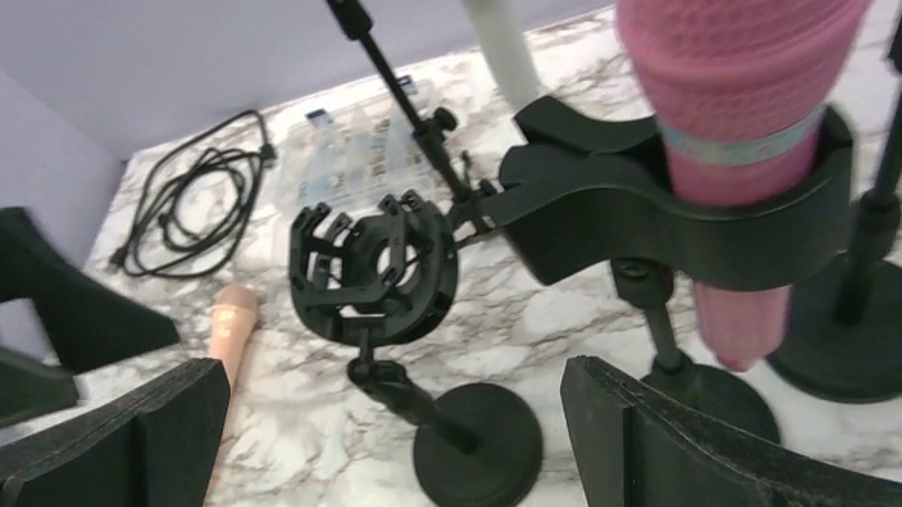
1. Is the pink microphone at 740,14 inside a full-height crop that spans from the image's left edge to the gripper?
No
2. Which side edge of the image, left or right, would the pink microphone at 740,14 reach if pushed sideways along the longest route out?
Left
